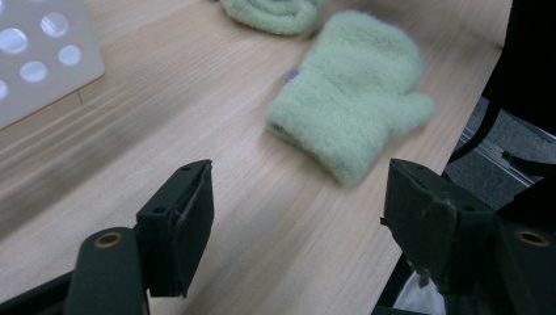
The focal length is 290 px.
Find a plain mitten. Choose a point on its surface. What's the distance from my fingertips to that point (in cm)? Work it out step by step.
Where the fingertips would meet: pixel (302, 176), depth ≈ 11.4 cm
Plain mitten: pixel (350, 104), depth ≈ 15.2 cm
Forward = object depth - fingertip depth = 15.2 - 11.4 = 3.8 cm
Right of the fingertips ≈ 2.9 cm
Down from the fingertips ≈ -3.6 cm
Straight-line distance = sqrt(forward^2 + right^2 + down^2) = sqrt(3.8^2 + 2.9^2 + (-3.6)^2) = 6.0 cm
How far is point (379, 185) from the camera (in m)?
0.15
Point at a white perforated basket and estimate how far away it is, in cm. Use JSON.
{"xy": [39, 53], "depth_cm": 11.0}
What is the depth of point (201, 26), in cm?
17.8
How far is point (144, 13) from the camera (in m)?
0.17
